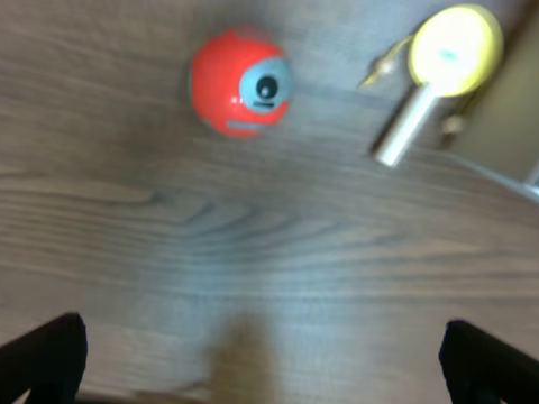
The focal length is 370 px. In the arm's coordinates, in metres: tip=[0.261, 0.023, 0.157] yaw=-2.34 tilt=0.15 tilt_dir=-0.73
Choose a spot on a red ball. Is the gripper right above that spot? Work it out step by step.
Red ball: pixel (240, 77)
Going straight down, the gripper lands at: (267, 179)
Gap right in the image ~ -0.014 m
Gap up in the image ~ 0.066 m
Image right, in the arm's axes = (cos(yaw), sin(yaw)) = (cos(-2.34), sin(-2.34)) = (-0.696, -0.718)
Image up, in the arm's axes = (-sin(yaw), cos(yaw)) = (0.718, -0.696)
Move = gap right * image right + gap up * image up = -0.014 * (-0.696, -0.718) + 0.066 * (0.718, -0.696) = (0.057, -0.036) m
New position = tip + move = (0.261, 0.023) + (0.057, -0.036) = (0.318, -0.013) m
Distance to move = sqrt(0.057**2 + (-0.036)**2) = 0.067 m
Lined up (within 0.02 m)? 0.067 >= 0.02, so no
